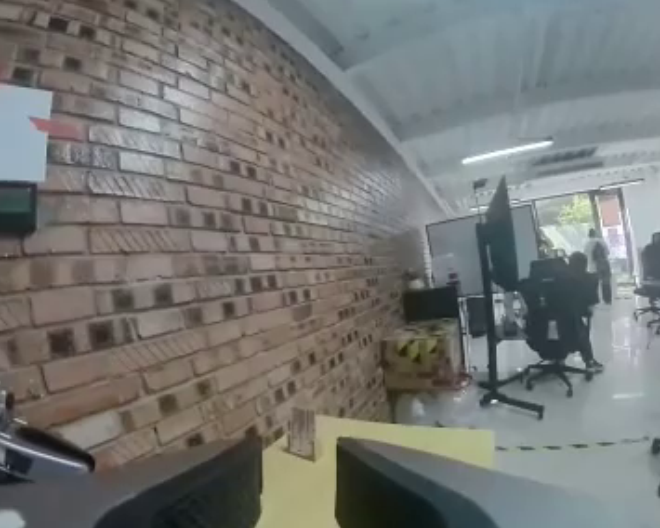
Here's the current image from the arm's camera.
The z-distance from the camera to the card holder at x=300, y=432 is 68.9cm.
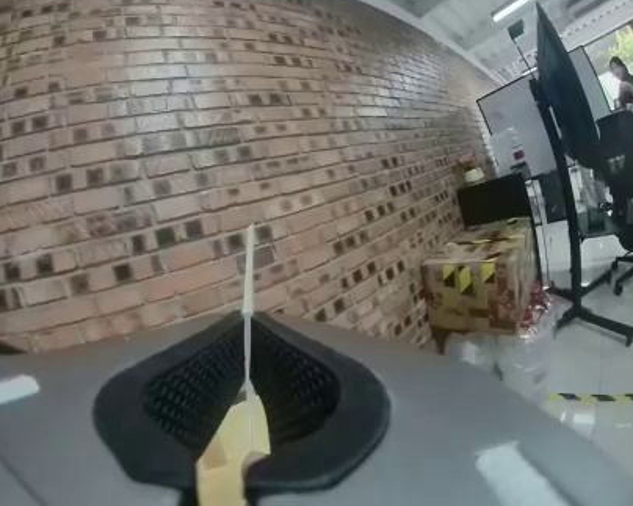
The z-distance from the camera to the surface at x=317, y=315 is 77.4cm.
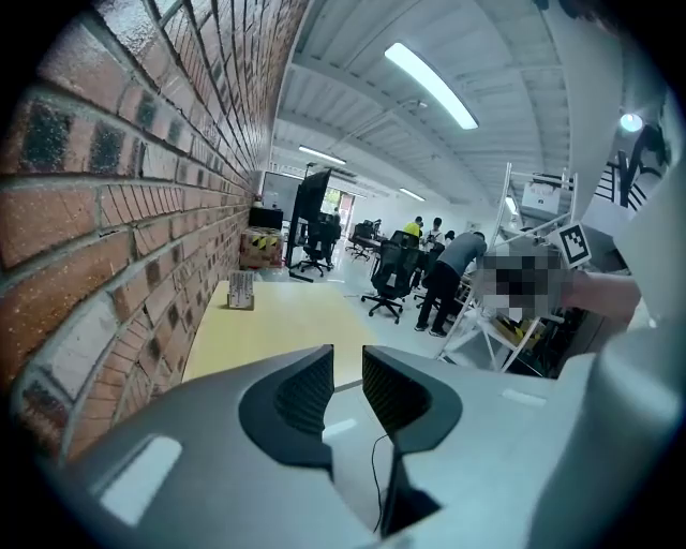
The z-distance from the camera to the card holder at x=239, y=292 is 53.6cm.
